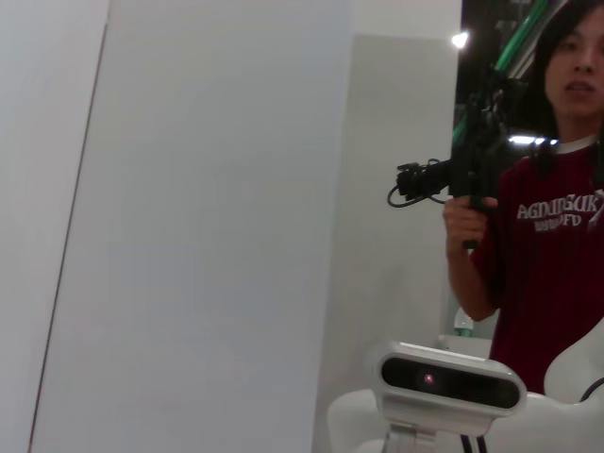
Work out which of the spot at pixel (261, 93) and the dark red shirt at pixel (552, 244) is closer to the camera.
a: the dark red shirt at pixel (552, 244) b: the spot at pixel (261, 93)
b
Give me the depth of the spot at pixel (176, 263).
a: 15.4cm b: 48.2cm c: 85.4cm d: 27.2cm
c
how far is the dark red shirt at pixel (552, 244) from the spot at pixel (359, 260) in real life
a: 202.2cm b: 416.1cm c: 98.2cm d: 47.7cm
c
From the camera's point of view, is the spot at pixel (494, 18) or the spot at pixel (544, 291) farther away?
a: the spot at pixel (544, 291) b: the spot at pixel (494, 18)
b
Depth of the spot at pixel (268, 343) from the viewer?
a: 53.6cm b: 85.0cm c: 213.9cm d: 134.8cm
b
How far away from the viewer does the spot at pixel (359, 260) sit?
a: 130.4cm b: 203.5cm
b
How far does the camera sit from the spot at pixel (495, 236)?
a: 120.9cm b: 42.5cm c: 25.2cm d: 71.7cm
a
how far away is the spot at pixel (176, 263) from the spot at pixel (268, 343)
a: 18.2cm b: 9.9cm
a
